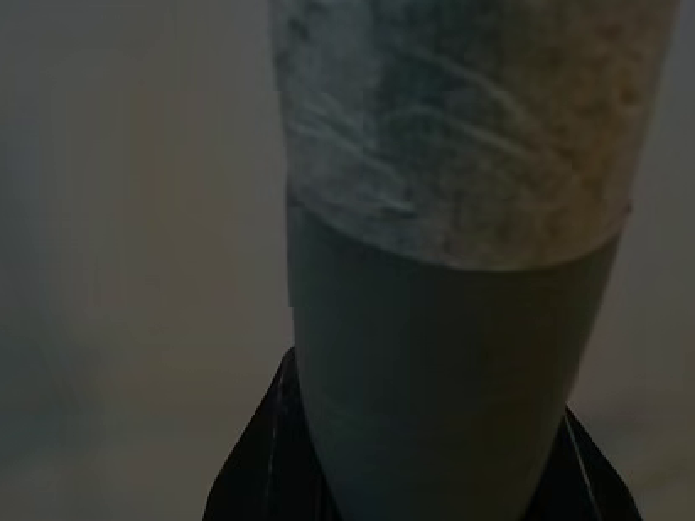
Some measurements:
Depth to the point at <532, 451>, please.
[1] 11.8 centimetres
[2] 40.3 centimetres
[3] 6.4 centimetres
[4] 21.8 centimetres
[3] 6.4 centimetres

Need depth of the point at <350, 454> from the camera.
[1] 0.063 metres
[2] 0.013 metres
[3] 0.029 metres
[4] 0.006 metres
[1] 0.063 metres

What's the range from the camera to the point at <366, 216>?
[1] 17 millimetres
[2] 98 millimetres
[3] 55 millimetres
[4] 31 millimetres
[3] 55 millimetres

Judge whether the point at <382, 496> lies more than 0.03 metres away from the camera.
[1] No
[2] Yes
[2] Yes

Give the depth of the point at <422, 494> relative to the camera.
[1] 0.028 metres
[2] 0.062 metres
[2] 0.062 metres

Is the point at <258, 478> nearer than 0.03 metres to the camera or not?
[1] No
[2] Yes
[1] No

